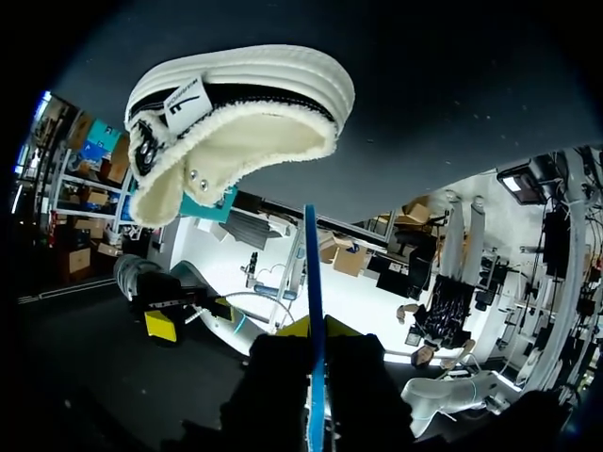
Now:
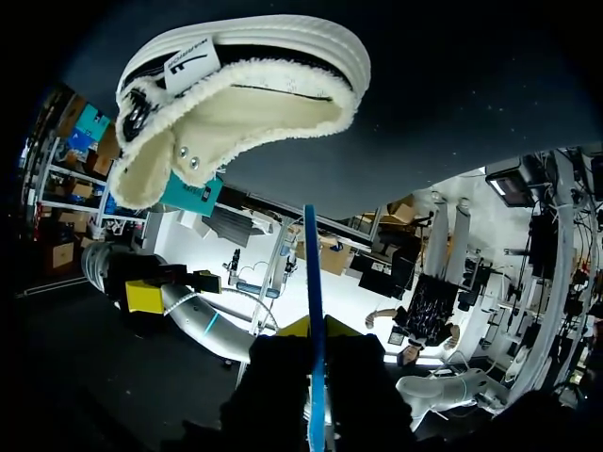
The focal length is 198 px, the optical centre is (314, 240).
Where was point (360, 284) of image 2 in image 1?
[378, 285]
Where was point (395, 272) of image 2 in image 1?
[412, 272]
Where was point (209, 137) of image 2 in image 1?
[215, 162]
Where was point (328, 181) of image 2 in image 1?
[335, 189]
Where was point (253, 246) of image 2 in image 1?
[271, 249]
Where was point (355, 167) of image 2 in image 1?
[358, 176]
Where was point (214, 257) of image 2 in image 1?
[232, 261]
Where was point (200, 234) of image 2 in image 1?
[217, 238]
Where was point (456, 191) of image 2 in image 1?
[471, 189]
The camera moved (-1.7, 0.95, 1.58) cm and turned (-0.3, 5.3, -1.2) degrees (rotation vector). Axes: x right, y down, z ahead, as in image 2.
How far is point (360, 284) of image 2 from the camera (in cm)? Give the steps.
Match in image 1: (378, 285)
Lens distortion: small
Corrected for the turn = (378, 285) rotated by (0.3, -5.3, 1.2) degrees = (357, 284)
Shift in x = 357 - 360 = -3 px, too small to triangulate
Depth ≈ 309.9 cm
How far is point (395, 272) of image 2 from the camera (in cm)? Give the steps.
Match in image 1: (412, 272)
Lens distortion: too large to triangulate
Depth ≈ 231.8 cm
